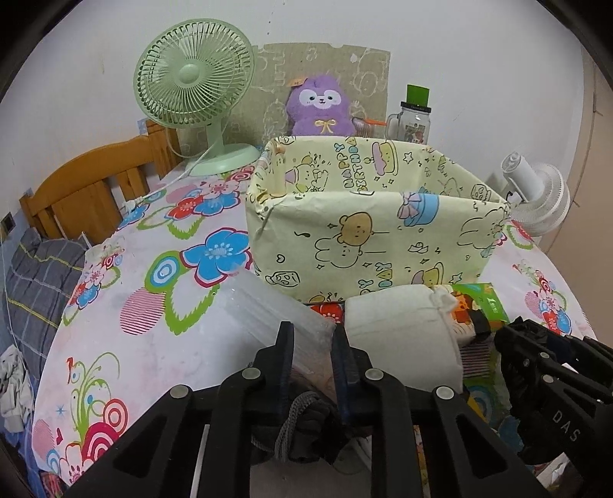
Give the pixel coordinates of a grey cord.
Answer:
(287, 430)

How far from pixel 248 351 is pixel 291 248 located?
3.30 inches

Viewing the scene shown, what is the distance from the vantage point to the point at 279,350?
9.4cm

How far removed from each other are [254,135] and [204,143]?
138mm

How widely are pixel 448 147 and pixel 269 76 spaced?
1.803 feet

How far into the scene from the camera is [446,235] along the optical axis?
0.466 ft

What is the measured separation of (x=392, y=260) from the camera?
155 mm

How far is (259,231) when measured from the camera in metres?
0.129

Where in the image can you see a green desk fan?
[194,77]

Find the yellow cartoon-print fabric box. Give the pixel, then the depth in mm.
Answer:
[376,238], 138 mm

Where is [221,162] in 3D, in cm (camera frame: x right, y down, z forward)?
(-17.5, -20.9, 41.3)

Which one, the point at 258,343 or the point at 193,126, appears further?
the point at 193,126

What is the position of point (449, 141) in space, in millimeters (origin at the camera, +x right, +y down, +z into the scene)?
(429, -387, 549)

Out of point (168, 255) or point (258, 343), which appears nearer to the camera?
point (258, 343)

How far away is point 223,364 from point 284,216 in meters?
0.114

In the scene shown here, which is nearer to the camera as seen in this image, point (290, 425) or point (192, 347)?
point (290, 425)

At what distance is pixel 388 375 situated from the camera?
7.6cm

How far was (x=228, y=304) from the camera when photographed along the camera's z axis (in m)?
0.190

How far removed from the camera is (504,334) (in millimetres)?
115

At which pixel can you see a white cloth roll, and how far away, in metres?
[402, 337], 0.127 metres

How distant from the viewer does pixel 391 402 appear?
62 mm

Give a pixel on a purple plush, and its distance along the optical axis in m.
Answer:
(320, 105), 0.406 m
